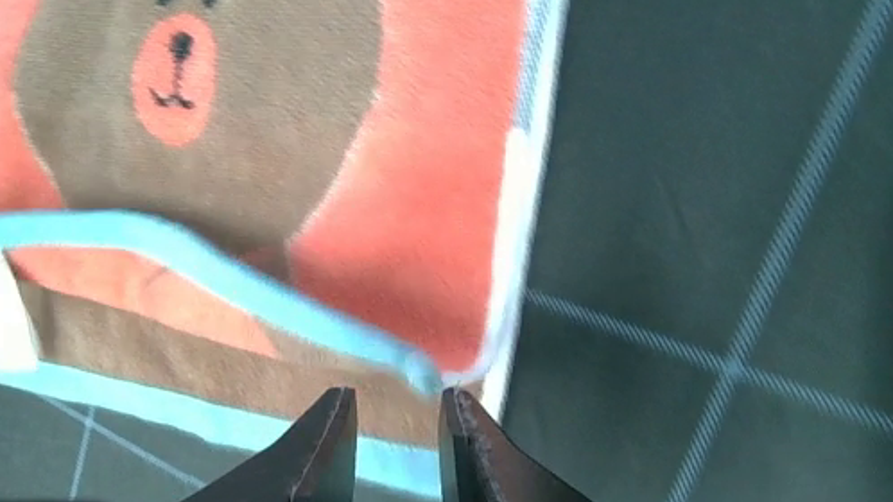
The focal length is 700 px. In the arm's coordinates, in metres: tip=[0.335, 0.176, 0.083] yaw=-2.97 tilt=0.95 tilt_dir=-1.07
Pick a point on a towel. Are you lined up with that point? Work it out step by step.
Towel: at (235, 189)
Going straight down, the gripper lands at: (492, 383)
Gap right in the image ≈ -0.089 m
Gap up in the image ≈ 0.064 m
Image right, in the arm's axes = (cos(yaw), sin(yaw)) = (cos(-2.97), sin(-2.97)) = (-0.985, -0.171)
Image up, in the arm's axes = (-sin(yaw), cos(yaw)) = (0.171, -0.985)
Move = gap right · image right + gap up · image up = -0.089 · (-0.985, -0.171) + 0.064 · (0.171, -0.985) = (0.099, -0.048) m
Goal = tip + move = (0.335, 0.176) + (0.099, -0.048) = (0.434, 0.128) m
Distance to move = √(0.099² + (-0.048)²) = 0.110 m
Lined up (within 0.02 m)? 0.110 ≥ 0.02, so no
